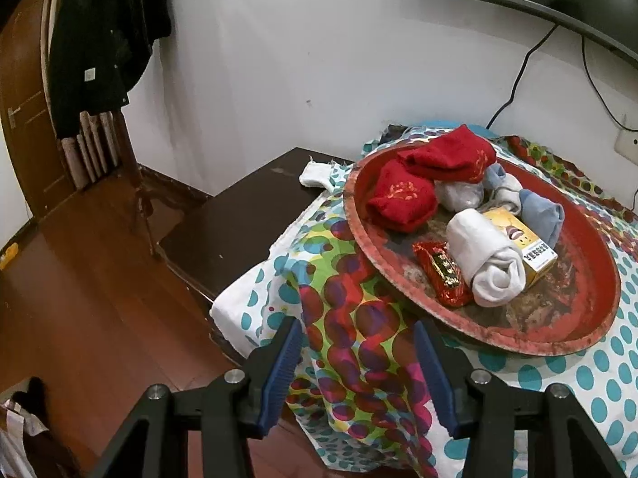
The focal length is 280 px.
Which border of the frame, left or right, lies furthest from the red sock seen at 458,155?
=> left
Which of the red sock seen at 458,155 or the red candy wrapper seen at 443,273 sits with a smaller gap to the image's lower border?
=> the red candy wrapper
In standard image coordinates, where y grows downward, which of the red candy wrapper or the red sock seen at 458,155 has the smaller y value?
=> the red sock
